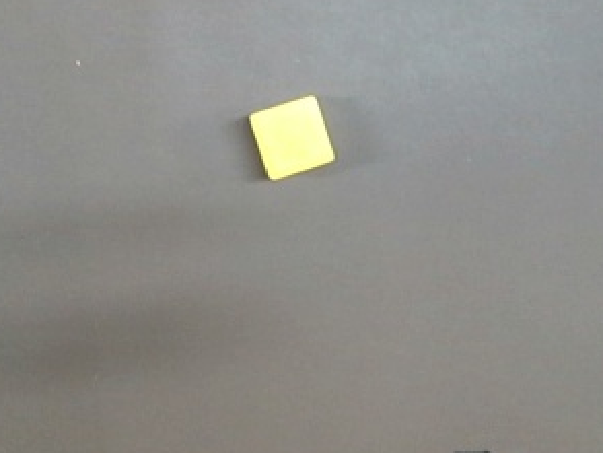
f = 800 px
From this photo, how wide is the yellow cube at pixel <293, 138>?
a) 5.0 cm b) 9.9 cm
a) 5.0 cm
